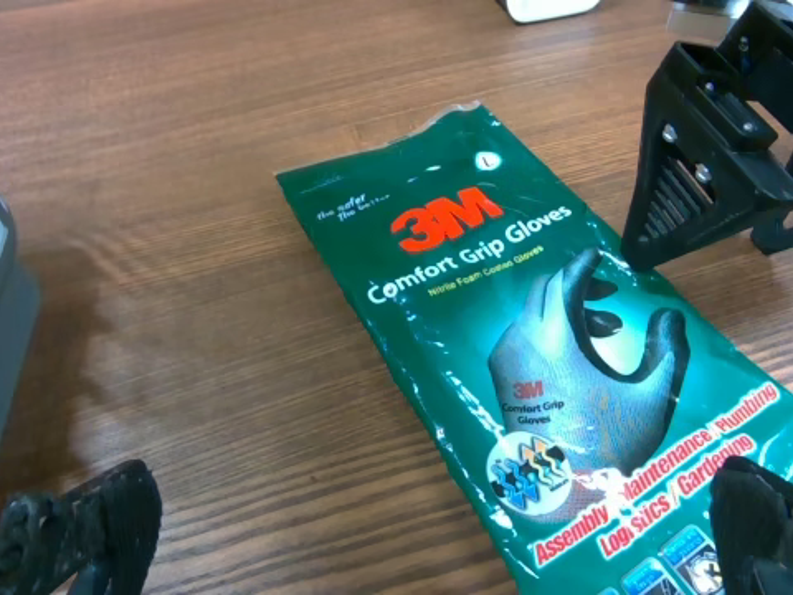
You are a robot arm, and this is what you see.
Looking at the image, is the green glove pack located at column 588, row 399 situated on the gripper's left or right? Right
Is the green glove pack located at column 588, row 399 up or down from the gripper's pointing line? Down
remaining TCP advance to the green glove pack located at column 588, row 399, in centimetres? Approx. 10.5 centimetres
